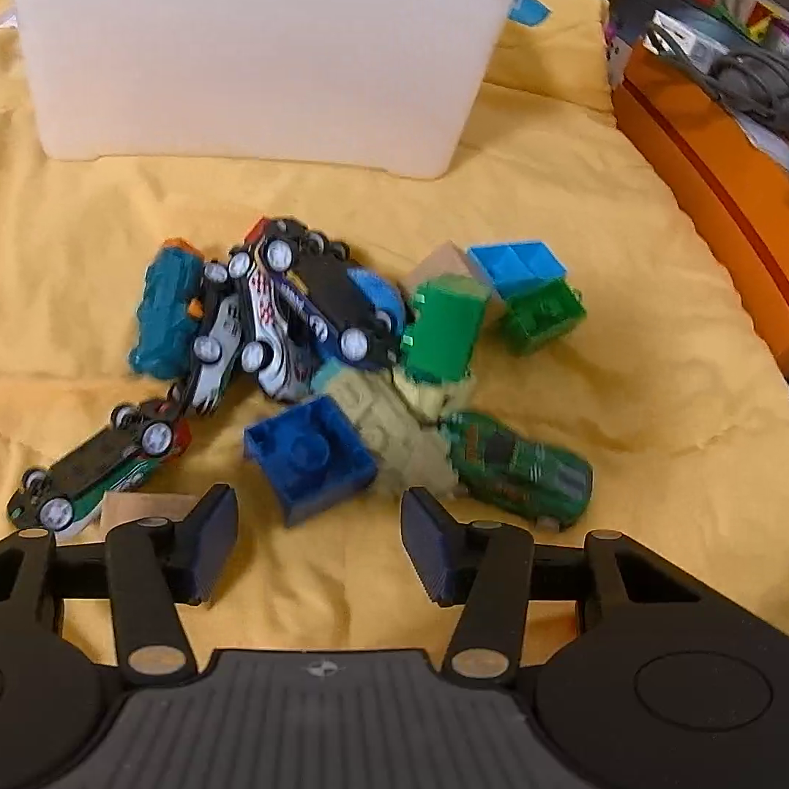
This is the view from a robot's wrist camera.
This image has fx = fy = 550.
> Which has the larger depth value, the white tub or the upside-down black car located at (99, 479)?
That's the white tub.
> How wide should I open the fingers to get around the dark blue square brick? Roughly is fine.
Just about 3 cm.
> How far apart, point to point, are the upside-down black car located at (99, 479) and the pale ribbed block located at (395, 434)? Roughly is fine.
That's roughly 10 cm.
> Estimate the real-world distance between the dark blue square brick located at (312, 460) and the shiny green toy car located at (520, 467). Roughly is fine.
That's roughly 7 cm.
